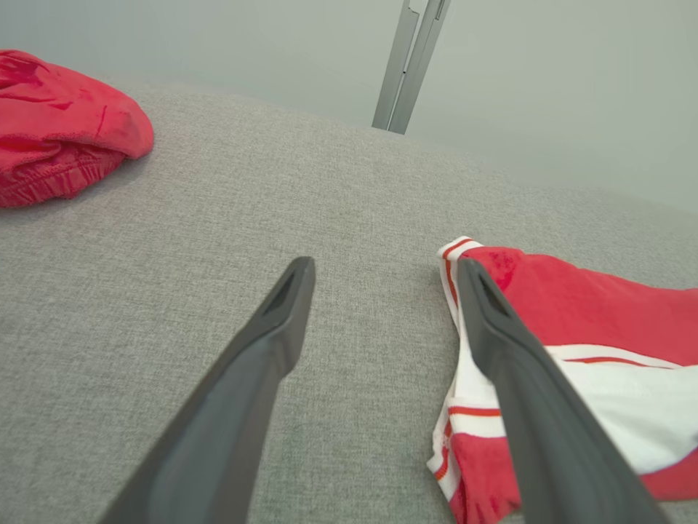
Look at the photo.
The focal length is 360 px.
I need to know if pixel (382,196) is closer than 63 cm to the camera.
Yes
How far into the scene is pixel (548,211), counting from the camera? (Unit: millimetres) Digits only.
342
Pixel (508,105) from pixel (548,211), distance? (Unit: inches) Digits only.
17.6
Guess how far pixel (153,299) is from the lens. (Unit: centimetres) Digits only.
18.5
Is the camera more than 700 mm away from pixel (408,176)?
No
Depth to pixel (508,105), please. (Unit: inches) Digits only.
26.8
